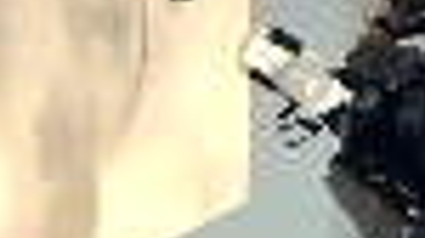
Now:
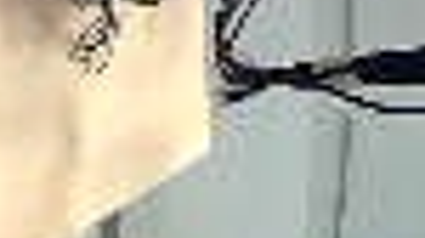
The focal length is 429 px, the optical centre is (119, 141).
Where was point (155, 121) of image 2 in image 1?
[201, 162]
